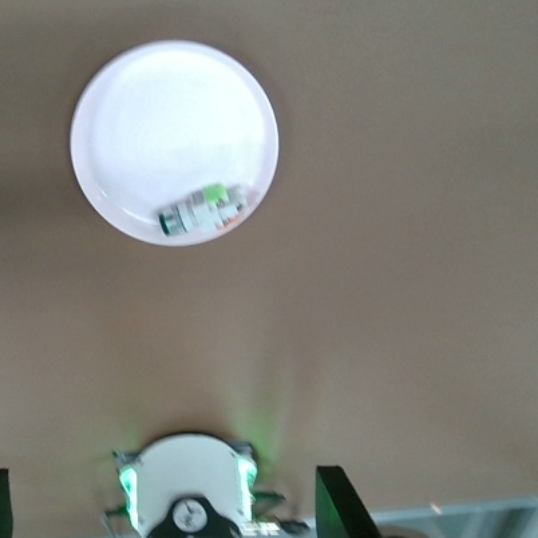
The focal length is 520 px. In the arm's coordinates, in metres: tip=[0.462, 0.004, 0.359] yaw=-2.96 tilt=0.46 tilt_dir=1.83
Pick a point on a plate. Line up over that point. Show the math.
Plate: pixel (174, 122)
Going straight down, the gripper lands at: (162, 136)
Error right in the image ≈ 0.011 m
Error up in the image ≈ 0.012 m
Image right, in the arm's axes = (cos(yaw), sin(yaw)) = (cos(-2.96), sin(-2.96)) = (-0.984, -0.181)
Image up, in the arm's axes = (-sin(yaw), cos(yaw)) = (0.181, -0.984)
Move = error right × image right + error up × image up = 0.011 × (-0.984, -0.181) + 0.012 × (0.181, -0.984) = (-0.009, -0.014) m
Target = tip + move = (0.462, 0.004) + (-0.009, -0.014) = (0.453, -0.010) m
Distance to move = √((-0.009)² + (-0.014)²) = 0.017 m
Already lined up (within 0.02 m)? 0.017 < 0.02, so yes
